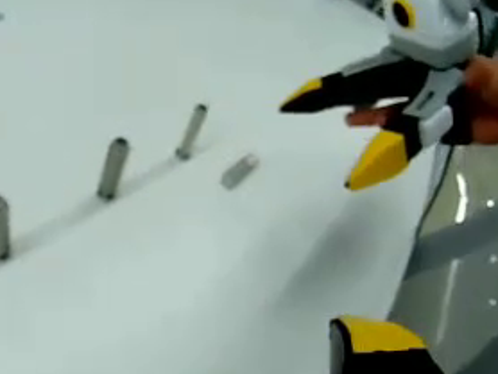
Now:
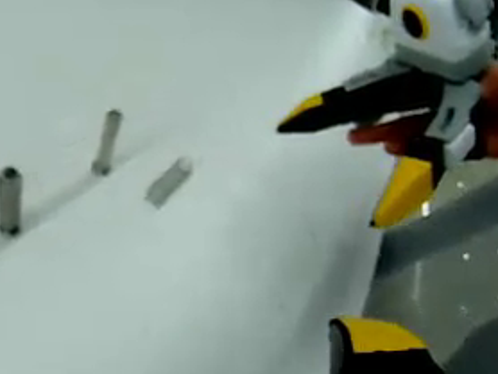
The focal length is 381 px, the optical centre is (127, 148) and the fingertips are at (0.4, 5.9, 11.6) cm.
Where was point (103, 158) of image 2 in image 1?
[185, 145]
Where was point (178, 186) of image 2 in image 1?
[245, 176]
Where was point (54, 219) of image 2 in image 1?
[144, 191]
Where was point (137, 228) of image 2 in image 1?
[210, 208]
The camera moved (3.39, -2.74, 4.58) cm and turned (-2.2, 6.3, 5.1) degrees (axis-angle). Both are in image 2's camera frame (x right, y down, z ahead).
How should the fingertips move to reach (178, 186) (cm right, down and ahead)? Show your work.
Same point in image 1: (245, 176)
Lens distortion: small
Without the rotation = (245, 176) rotated by (2.2, -6.3, -5.1) degrees = (202, 152)
Disparity in y = 152 - 186 = -34 px
Pixels from centre = 152 - 148 = 4 px
Depth = (focal length · move down - pixels from centre · move ahead) / disparity = (381 · (-2.74) - 4 · 4.58) / (-34) = (-1043.94 - 18.32) / (-34) = -1062.26 / (-34) = 31.2 cm
Right of the camera = (x - centre x) · depth / focal length = (178 - 127) · 31.2 / 381 = 4.2 cm
Down from the camera = (y - centre y) · depth / focal length = (186 - 148) · 31.2 / 381 = 3.1 cm
From the fingertips = (right, down, depth) - fingertips = (4.2, 3.1, 31.2) - (0.4, 5.9, 11.6) = (3.8, -2.8, 19.6) cm
Between the fingers? no
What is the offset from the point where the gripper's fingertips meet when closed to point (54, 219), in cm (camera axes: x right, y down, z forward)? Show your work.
Same point in image 1: (144, 191)
Lens distortion: small
Without the rotation = (144, 191) rotated by (2.2, -6.3, -5.1) degrees = (105, 176)
Disparity in x = 105 - 54 = 51 px
Pixels from centre = 105 - 127 = -22 px
Depth = (focal length · move right - pixels from centre · move ahead) / disparity = (381 · 3.39 - (-22) · 4.58) / 51 = (1291.59 - (-100.76)) / 51 = 1392.35 / 51 = 27.3 cm
Right of the camera ≈ -5.4 cm
Down from the camera ≈ 5.2 cm
From the fingertips = (right, down, depth) - fingertips = (-5.4, 5.2, 27.3) - (0.4, 5.9, 11.6) = (-5.8, -0.7, 15.7) cm
Between the fingers? no
